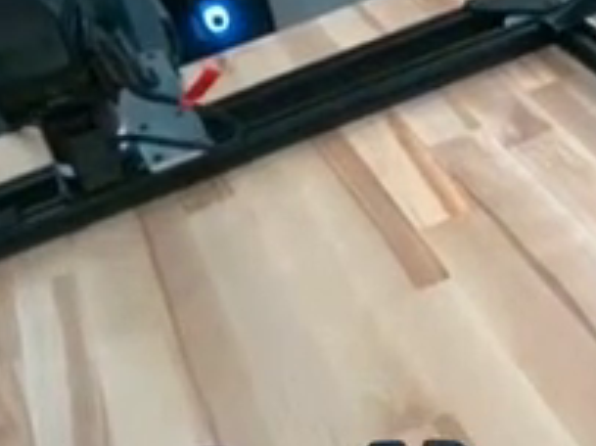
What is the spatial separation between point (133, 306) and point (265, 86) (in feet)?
0.765

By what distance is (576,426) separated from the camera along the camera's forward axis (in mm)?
465

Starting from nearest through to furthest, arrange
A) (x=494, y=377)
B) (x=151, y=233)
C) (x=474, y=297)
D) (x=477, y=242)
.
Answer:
(x=494, y=377) → (x=474, y=297) → (x=477, y=242) → (x=151, y=233)

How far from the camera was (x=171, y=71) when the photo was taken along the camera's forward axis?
0.802 metres

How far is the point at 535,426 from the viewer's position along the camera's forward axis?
47.2 cm

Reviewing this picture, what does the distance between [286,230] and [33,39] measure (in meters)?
0.202

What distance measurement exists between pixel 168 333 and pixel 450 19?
1.199 feet

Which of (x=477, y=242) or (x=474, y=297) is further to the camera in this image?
(x=477, y=242)

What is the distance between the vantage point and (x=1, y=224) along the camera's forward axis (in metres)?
0.708

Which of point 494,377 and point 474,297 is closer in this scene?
point 494,377

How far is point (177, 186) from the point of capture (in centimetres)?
72.6

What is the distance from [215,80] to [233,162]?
127 millimetres

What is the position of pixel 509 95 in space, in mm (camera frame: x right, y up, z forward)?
(157, 94, 718)

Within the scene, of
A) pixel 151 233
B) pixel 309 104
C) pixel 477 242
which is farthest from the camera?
pixel 309 104

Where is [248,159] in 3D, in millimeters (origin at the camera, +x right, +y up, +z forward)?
(-36, 46, 731)

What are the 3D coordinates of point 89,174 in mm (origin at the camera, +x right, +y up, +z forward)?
(-150, 34, 708)

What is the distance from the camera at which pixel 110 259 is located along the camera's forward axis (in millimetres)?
678

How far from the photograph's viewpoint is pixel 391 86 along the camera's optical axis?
0.742 meters

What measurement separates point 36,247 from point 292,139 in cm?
20.4

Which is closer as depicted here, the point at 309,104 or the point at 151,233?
the point at 151,233

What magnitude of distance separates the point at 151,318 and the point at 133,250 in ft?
0.258

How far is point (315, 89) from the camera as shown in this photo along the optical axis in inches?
30.40

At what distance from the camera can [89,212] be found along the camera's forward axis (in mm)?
713
